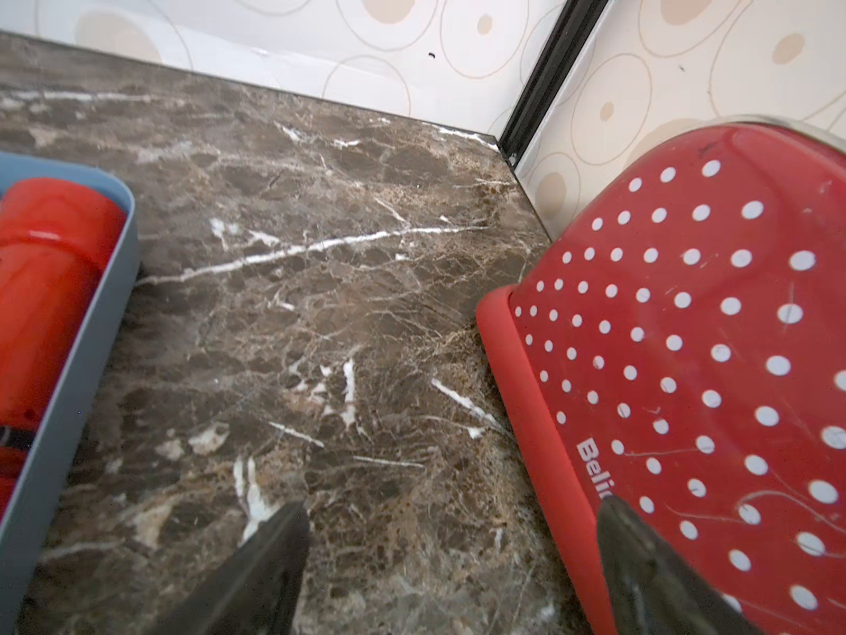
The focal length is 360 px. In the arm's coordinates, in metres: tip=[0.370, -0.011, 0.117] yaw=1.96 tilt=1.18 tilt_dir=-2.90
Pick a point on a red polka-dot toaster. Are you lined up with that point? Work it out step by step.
Red polka-dot toaster: at (743, 357)
Spot straight below the gripper: (379, 568)
Error right in the picture ≈ 0.101 m
Error up in the picture ≈ 0.051 m
Picture right, in the arm's axes = (cos(yaw), sin(yaw)) = (cos(1.96), sin(1.96)) = (-0.379, 0.925)
Picture up, in the arm's axes = (-sin(yaw), cos(yaw)) = (-0.925, -0.379)
Move = error right * picture right + error up * picture up = 0.101 * (-0.379, 0.925) + 0.051 * (-0.925, -0.379) = (-0.085, 0.074) m
New position = tip + move = (0.370, -0.011) + (-0.085, 0.074) = (0.285, 0.063) m
Length of the move = sqrt((-0.085)^2 + 0.074^2) = 0.113 m
Lined up (within 0.02 m)? 0.113 >= 0.02, so no
